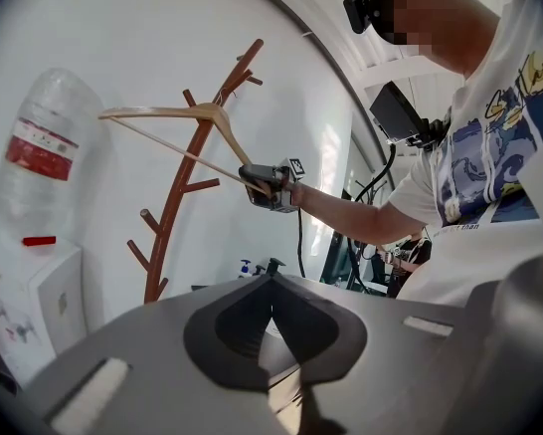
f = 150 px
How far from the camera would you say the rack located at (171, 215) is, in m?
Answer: 0.30 metres
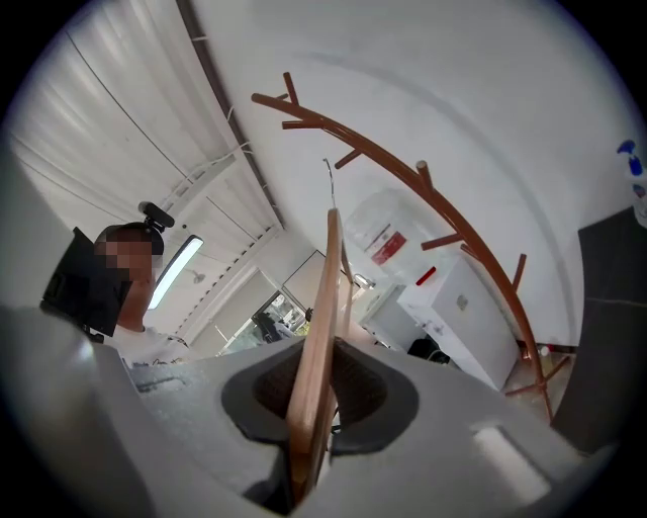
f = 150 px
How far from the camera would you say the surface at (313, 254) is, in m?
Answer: 2.74 metres
